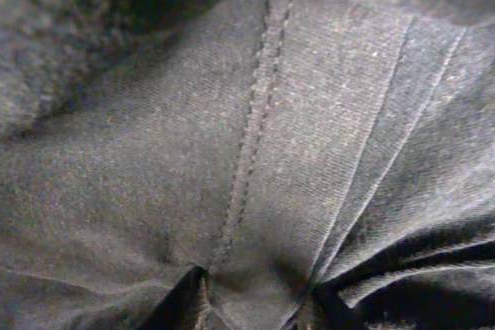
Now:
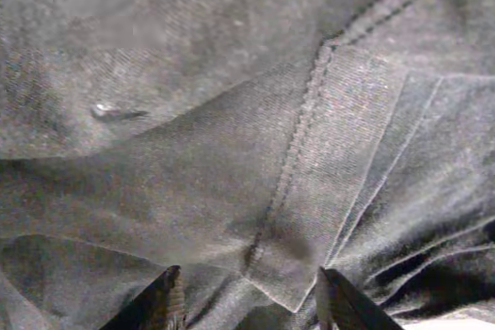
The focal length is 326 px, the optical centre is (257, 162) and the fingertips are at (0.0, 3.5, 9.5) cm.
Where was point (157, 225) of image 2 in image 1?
[87, 249]
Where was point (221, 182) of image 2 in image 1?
[156, 195]
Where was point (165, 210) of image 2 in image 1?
[91, 232]
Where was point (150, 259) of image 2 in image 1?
[87, 287]
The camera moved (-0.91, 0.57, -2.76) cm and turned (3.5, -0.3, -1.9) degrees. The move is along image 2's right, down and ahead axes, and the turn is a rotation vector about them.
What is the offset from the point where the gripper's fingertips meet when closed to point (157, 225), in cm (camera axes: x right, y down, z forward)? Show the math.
Match in image 1: (87, 249)
Lens distortion: small
With the camera's turn undone = (87, 249) rotated by (-3.5, 0.3, 1.9) degrees = (83, 265)
Shift in x = 83 - 157 = -74 px
Pixels from centre = 83 - 257 = -174 px
Depth = (focal length * move right - pixels from centre * move ahead) / shift = (326 * (-0.91) - (-174) * (-2.76)) / (-74) = (-296.66 - 480.24) / (-74) = -776.9 / (-74) = 10.5 cm
Right of the camera = (x - centre x) * depth / focal length = (157 - 257) * 10.5 / 326 = -3.2 cm
Down from the camera = (y - centre y) * depth / focal length = (225 - 162) * 10.5 / 326 = 2.0 cm
Offset = (right, down, depth) - fingertips = (-3.2, 2.0, 10.5) - (0.0, 3.5, 9.5) = (-3.2, -1.5, 1.0) cm
Is that point where the fingertips would close? no
